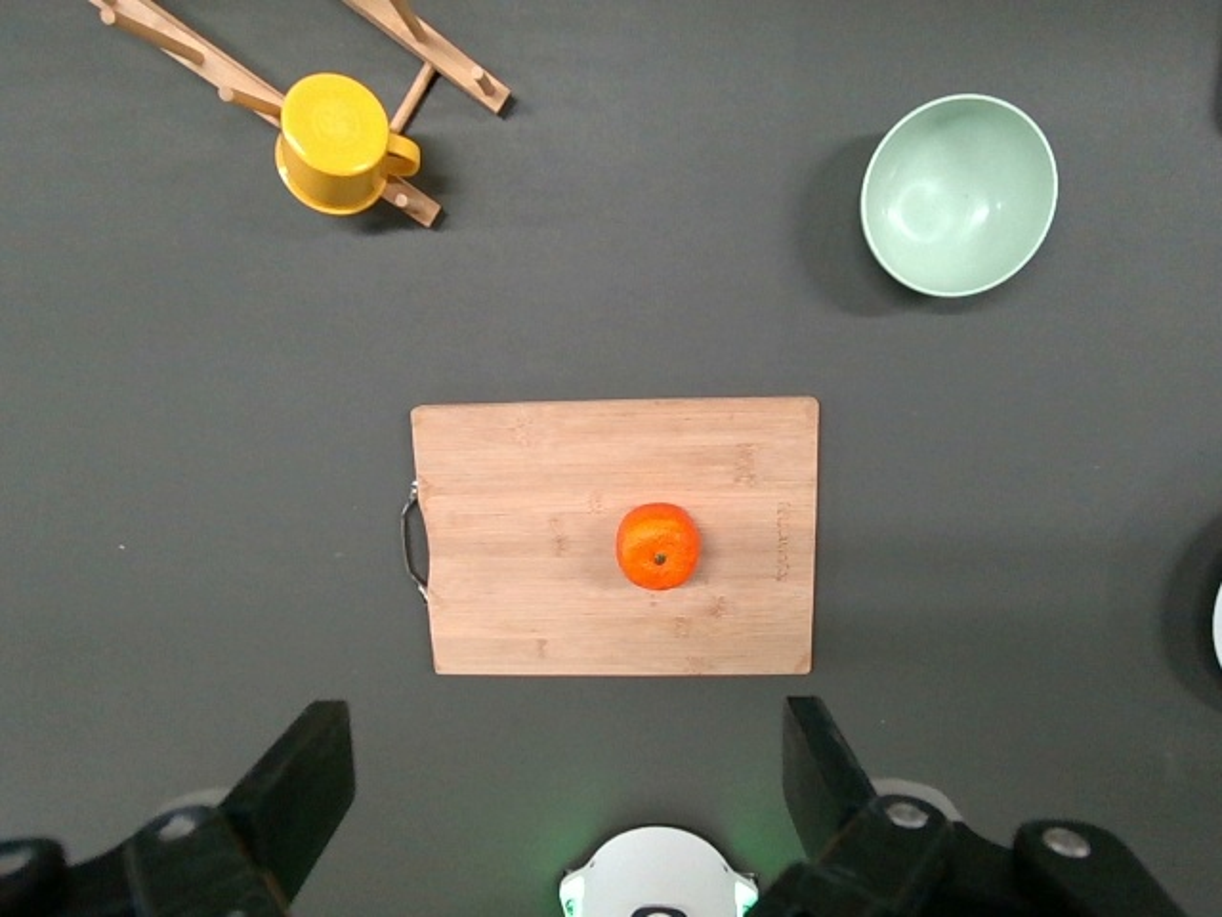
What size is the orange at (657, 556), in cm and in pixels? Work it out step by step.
Actual size ≈ 7.0 cm
Opposite edges: (657, 503), (657, 589)
Size in pixels = 589 - 503 = 86 px
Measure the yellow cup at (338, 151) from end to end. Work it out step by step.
Actual size ≈ 8.7 cm
Opposite edges: (289, 92), (377, 197)
Size in pixels = √((377 - 289)² + (197 - 92)²) = 137 px
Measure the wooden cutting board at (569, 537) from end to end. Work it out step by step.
Actual size ≈ 32.4 cm
Opposite edges: (428, 539), (813, 535)
Size in pixels = √((813 - 428)² + (539 - 535)²) = 385 px
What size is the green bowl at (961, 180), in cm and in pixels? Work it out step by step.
Actual size ≈ 13.5 cm
Opposite edges: (892, 128), (1026, 262)
Size in pixels = √((1026 - 892)² + (262 - 128)²) = 190 px
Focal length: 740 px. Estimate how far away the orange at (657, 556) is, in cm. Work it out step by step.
Depth = focal length · actual size / size in pixels = 740 · 7.0 / 86 = 60.2 cm
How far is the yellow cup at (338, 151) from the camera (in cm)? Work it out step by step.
Depth = focal length · actual size / size in pixels = 740 · 8.7 / 137 = 47.0 cm
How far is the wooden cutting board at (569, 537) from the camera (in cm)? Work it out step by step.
Depth = focal length · actual size / size in pixels = 740 · 32.4 / 385 = 62.3 cm
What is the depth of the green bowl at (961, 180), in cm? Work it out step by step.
Depth = focal length · actual size / size in pixels = 740 · 13.5 / 190 = 52.6 cm
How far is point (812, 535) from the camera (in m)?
0.61
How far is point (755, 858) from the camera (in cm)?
69.1
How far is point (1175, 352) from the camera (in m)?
0.58
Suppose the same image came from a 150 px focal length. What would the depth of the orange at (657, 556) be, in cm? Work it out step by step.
Depth = focal length · actual size / size in pixels = 150 · 7.0 / 86 = 12.2 cm
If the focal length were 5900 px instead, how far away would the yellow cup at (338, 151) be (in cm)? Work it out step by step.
Depth = focal length · actual size / size in pixels = 5900 · 8.7 / 137 = 374.7 cm
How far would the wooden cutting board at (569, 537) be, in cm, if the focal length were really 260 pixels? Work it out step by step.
Depth = focal length · actual size / size in pixels = 260 · 32.4 / 385 = 21.9 cm
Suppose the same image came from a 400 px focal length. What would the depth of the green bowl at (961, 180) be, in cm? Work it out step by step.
Depth = focal length · actual size / size in pixels = 400 · 13.5 / 190 = 28.4 cm
